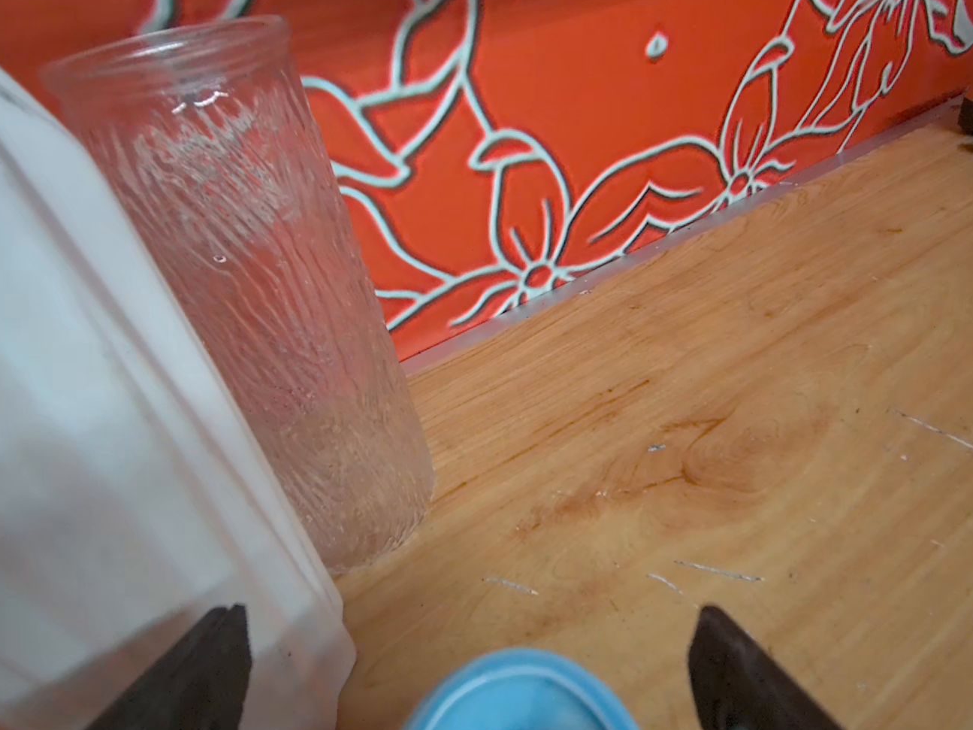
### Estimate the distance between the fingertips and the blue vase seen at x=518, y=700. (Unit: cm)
1.6 cm.

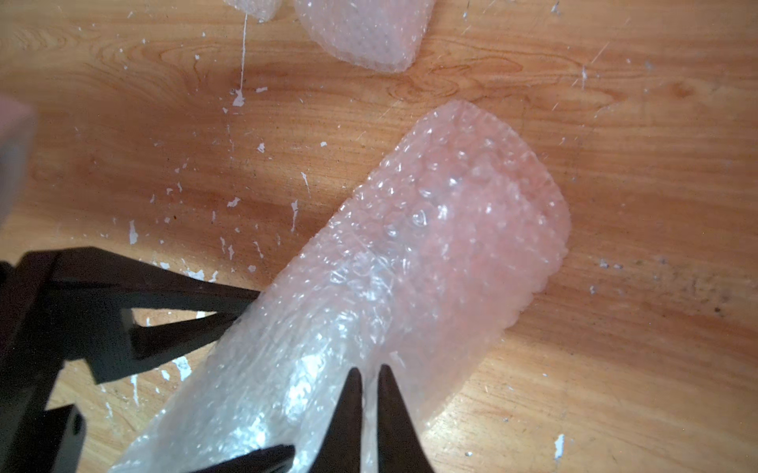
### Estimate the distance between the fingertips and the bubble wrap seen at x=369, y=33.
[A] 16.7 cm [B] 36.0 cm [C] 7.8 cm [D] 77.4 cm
[A] 16.7 cm

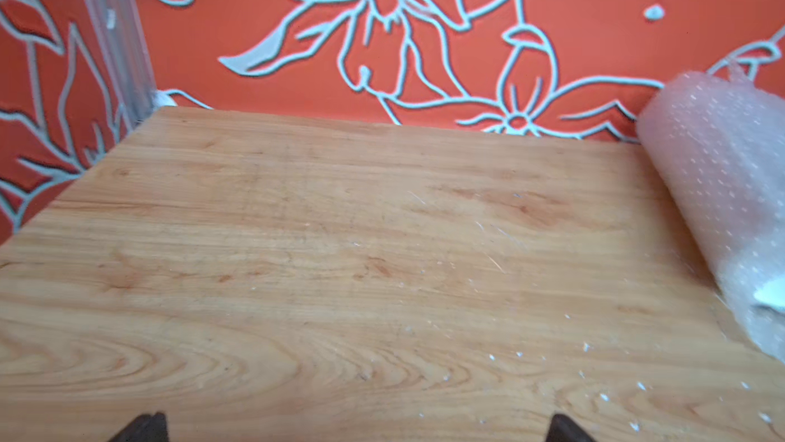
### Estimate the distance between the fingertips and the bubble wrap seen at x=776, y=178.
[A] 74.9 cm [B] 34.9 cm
[B] 34.9 cm

